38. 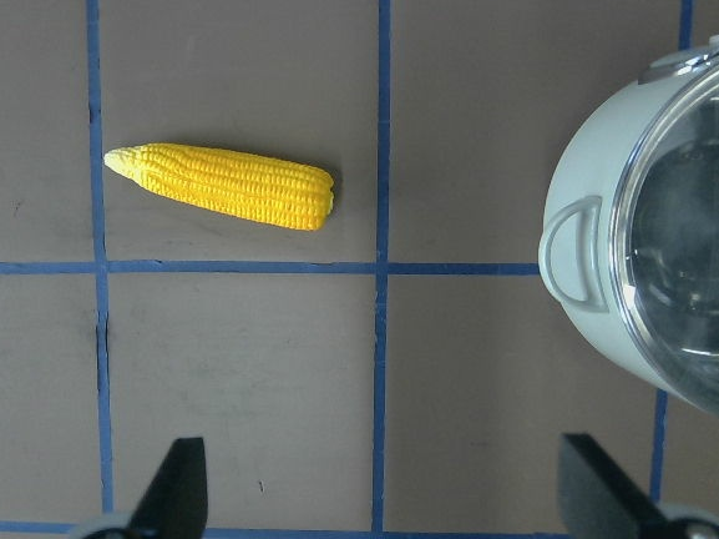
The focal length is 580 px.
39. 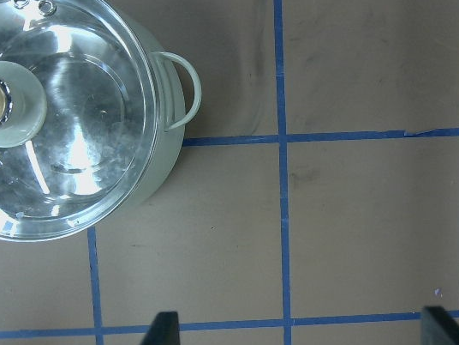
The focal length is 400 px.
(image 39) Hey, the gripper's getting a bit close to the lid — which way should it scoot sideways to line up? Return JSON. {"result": "left"}
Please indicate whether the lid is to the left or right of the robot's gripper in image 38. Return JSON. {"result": "right"}
